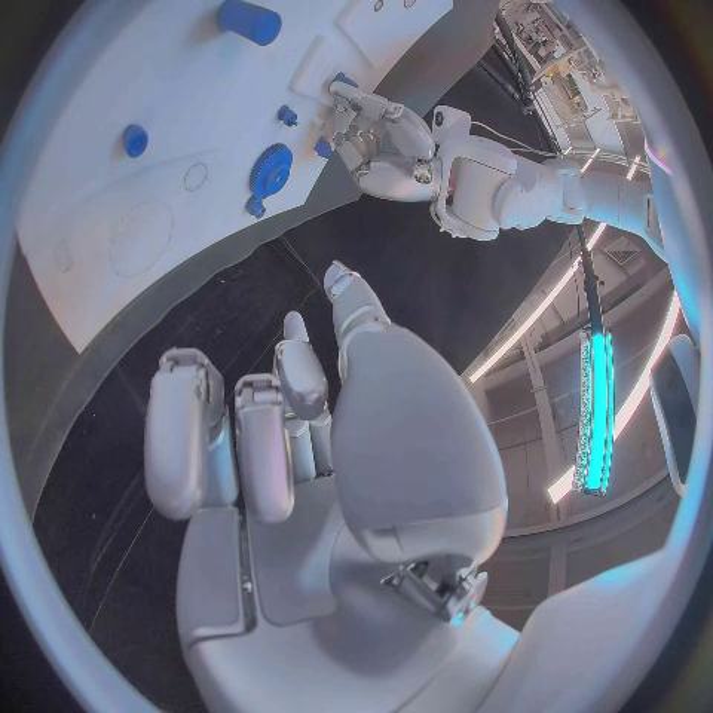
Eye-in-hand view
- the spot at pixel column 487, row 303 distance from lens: 1044 mm.
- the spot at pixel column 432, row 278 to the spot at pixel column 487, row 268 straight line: 365 mm.
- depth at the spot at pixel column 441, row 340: 1143 mm.
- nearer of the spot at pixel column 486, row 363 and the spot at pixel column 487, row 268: The spot at pixel column 487, row 268.
